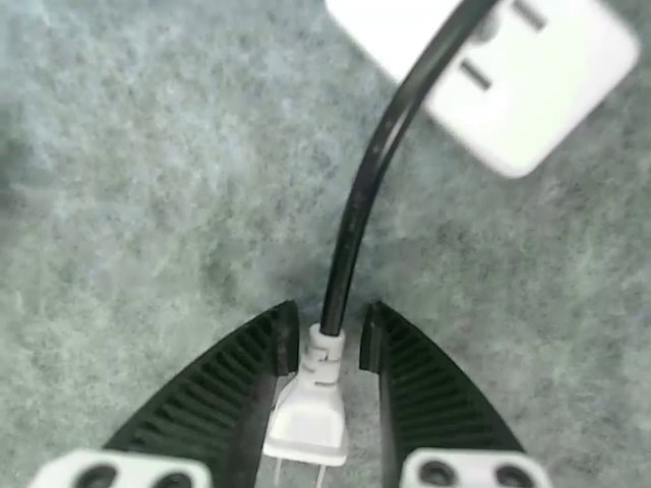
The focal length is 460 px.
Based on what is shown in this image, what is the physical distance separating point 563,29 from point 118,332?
12.2cm

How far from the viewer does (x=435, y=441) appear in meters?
0.08

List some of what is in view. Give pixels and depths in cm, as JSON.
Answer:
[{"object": "white two-prong plug", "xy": [307, 417], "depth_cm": 12.3}, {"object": "white outlet block", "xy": [509, 82], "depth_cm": 8.1}]

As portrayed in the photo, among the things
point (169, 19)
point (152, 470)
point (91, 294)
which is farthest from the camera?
point (91, 294)

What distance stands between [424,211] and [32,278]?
3.95 inches

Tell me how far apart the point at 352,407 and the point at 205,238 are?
6.5cm

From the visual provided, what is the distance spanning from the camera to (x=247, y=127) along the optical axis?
0.10 metres

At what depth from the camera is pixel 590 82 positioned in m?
0.08

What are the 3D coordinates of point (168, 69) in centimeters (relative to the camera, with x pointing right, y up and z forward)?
(-3.6, 3.8, 9.9)

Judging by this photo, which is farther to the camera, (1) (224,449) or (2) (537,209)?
(2) (537,209)

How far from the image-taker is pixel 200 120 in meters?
0.10

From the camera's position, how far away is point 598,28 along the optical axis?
78mm

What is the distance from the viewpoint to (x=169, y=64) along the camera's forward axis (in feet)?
0.33

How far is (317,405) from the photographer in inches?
4.79

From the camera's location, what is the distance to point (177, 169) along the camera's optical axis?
0.11 meters

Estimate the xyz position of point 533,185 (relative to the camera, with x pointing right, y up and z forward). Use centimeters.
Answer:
(4.8, 1.4, 11.1)

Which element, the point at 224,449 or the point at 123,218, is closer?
the point at 224,449

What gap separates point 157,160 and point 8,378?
0.259ft
